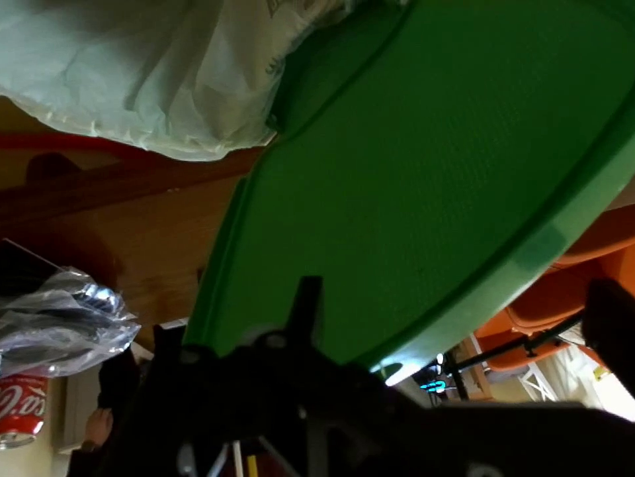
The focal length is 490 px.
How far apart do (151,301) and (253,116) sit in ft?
1.321

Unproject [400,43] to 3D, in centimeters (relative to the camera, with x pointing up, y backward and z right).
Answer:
(10.7, -26.4, 4.6)

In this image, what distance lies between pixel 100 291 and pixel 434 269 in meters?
0.460

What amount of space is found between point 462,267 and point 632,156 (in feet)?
0.189

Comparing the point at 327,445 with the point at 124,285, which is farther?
the point at 124,285

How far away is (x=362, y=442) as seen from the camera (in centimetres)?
8.1

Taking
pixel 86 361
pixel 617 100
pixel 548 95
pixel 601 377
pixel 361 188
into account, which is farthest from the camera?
pixel 601 377

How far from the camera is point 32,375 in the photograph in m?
0.591

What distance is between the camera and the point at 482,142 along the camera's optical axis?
17.5cm

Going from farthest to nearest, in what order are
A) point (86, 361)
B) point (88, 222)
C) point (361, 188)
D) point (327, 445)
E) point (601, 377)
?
point (601, 377)
point (86, 361)
point (88, 222)
point (361, 188)
point (327, 445)

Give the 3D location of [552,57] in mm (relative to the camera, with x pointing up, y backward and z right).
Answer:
(65, -167, 84)

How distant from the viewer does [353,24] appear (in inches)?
11.05

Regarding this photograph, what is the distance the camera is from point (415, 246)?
176 mm

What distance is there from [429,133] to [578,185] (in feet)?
0.271

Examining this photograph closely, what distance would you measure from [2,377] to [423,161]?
560mm

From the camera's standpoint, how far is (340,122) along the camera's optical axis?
0.898ft

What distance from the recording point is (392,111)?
0.776ft

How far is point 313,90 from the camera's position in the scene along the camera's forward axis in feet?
0.995

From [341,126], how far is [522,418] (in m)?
0.208

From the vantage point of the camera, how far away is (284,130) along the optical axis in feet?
1.073

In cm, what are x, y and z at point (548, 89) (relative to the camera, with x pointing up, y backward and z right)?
(5.1, -16.1, 8.0)

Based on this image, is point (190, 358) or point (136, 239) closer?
point (190, 358)

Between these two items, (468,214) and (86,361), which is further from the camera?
(86,361)
